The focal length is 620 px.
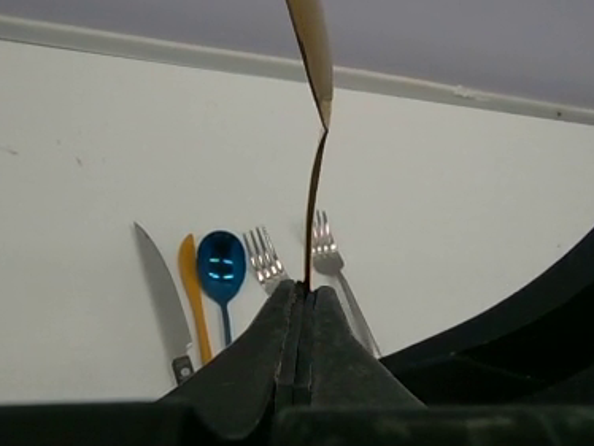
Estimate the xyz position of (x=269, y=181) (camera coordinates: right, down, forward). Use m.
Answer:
(-0.024, -0.037, 0.568)

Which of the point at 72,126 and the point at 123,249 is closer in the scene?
the point at 123,249

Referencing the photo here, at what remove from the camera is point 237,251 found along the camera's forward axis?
491 millimetres

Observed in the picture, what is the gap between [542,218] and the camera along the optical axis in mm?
637

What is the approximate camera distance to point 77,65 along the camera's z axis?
0.590 meters

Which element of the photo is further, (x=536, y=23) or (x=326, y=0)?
(x=536, y=23)

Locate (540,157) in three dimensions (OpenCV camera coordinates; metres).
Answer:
(0.280, -0.075, 0.696)

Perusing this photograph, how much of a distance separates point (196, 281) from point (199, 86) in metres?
0.221

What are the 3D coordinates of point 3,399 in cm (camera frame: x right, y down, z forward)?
(-18.6, 11.2, 40.3)

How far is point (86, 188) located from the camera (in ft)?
1.682

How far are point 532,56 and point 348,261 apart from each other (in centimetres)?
37.4

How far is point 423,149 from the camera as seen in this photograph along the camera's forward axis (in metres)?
0.649

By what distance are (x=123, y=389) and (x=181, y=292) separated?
0.283ft

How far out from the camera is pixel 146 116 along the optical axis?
1.885 feet

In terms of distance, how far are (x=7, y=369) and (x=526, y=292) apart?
36.4 cm

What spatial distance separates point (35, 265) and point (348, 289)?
24.1cm

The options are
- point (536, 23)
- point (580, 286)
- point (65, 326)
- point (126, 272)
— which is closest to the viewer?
point (580, 286)

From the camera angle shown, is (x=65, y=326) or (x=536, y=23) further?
(x=536, y=23)

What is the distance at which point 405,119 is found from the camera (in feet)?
2.199

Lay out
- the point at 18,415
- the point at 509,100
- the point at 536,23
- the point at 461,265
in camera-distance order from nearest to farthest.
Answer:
the point at 18,415, the point at 461,265, the point at 536,23, the point at 509,100

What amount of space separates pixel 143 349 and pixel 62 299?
69 mm

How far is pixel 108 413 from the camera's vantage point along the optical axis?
0.034 metres

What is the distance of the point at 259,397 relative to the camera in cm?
8.1
